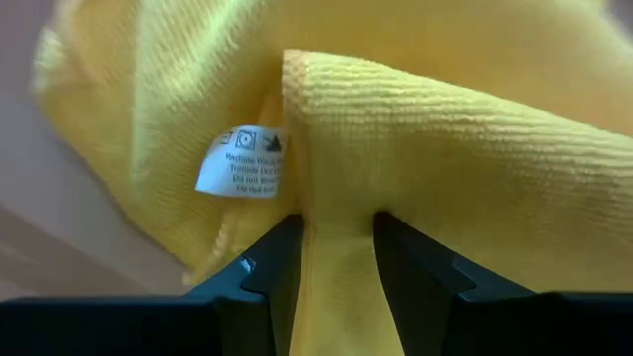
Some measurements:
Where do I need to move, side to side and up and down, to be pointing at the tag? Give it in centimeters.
3.1 centimeters to the left, 2.6 centimeters up
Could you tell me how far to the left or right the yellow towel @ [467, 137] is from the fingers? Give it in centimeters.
2.7 centimeters to the right
